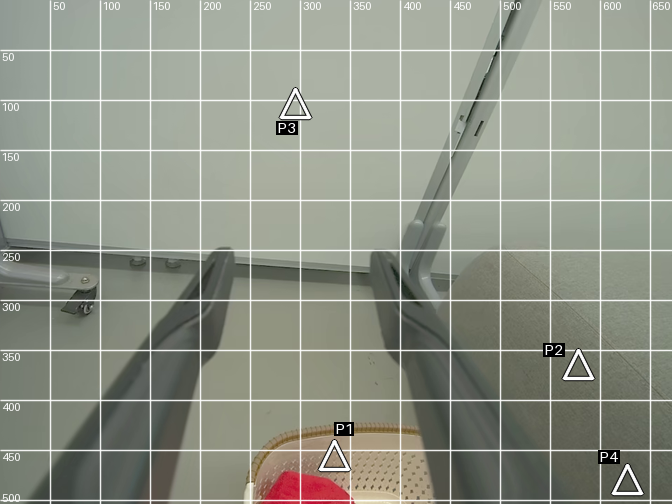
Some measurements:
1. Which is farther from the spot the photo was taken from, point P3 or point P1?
point P3
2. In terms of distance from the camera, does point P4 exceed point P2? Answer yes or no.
no
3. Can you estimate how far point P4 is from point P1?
approx. 35.8 cm
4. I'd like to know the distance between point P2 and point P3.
approx. 66.0 cm
